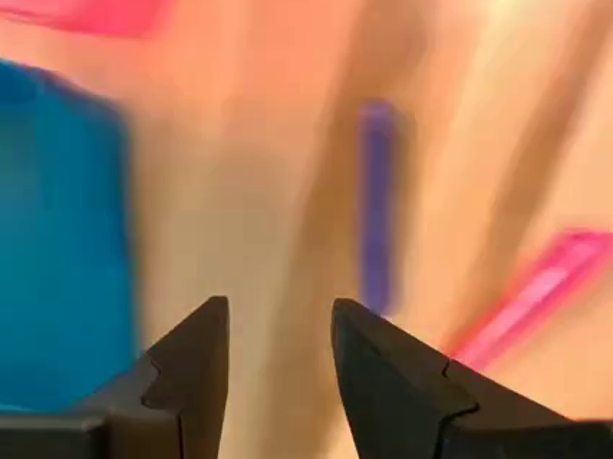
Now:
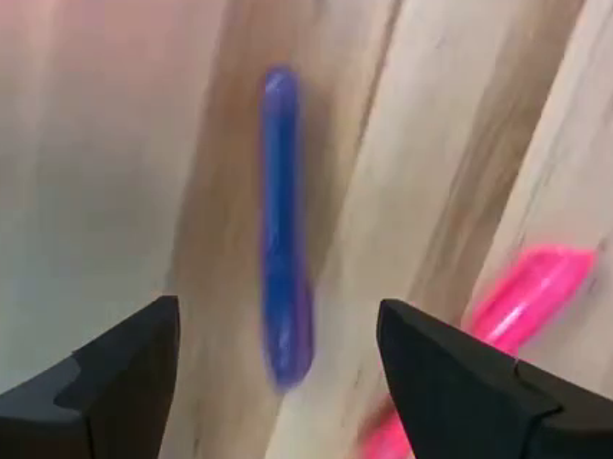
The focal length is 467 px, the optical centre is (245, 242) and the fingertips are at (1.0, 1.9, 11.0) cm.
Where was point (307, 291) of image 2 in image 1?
[394, 255]
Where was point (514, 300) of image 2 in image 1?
[551, 271]
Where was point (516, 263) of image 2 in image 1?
[552, 242]
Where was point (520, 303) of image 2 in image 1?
[556, 273]
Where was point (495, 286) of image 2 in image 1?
[536, 259]
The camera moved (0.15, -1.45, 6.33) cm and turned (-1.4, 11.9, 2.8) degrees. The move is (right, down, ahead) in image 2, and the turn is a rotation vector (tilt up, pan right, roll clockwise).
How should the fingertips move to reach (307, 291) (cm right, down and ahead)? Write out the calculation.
Same point in image 1: (394, 255)
Lens distortion: small
Without the rotation = (394, 255) rotated by (1.4, -11.9, -2.8) degrees = (293, 239)
Parallax in y = 239 - 291 = -52 px
Pixels from centre = 239 - 242 = -3 px
Depth = (focal length * move down - pixels from centre * move ahead) / parallax = (467 * (-1.45) - (-3) * 6.33) / (-52) = (-677.15 - (-18.99)) / (-52) = -658.16 / (-52) = 12.7 cm
Right of the camera = (x - centre x) * depth / focal length = (307 - 245) * 12.7 / 467 = 1.7 cm
Down from the camera = (y - centre y) * depth / focal length = (291 - 242) * 12.7 / 467 = 1.3 cm
From the fingertips = (right, down, depth) - fingertips = (1.7, 1.3, 12.7) - (1.0, 1.9, 11.0) = (0.7, -0.6, 1.7) cm
Would the fingertips close on that exact spot? no
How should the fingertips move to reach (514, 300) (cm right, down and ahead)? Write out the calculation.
Same point in image 1: (551, 271)
Lens distortion: small
Without the rotation = (551, 271) rotated by (1.4, -11.9, -2.8) degrees = (428, 246)
Parallax in x = 428 - 514 = -86 px
Pixels from centre = 428 - 245 = 183 px
Depth = (focal length * move right - pixels from centre * move ahead) / parallax = (467 * 0.15 - 183 * 6.33) / (-86) = (70.05 - 1158.39) / (-86) = -1088.34 / (-86) = 12.7 cm
Right of the camera = (x - centre x) * depth / focal length = (514 - 245) * 12.7 / 467 = 7.3 cm
Down from the camera = (y - centre y) * depth / focal length = (300 - 242) * 12.7 / 467 = 1.6 cm
From the fingertips = (right, down, depth) - fingertips = (7.3, 1.6, 12.7) - (1.0, 1.9, 11.0) = (6.3, -0.3, 1.7) cm
Would the fingertips close on that exact spot? no
